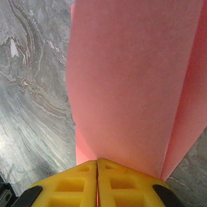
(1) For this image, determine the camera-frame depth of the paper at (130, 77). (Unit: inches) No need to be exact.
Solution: 3 inches
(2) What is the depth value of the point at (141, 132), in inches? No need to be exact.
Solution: 3 inches
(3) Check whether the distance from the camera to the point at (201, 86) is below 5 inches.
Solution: Yes
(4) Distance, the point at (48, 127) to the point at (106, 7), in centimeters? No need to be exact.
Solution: 11 centimeters
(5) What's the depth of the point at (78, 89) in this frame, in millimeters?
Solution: 93 millimeters
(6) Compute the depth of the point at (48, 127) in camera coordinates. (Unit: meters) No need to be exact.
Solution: 0.14 meters
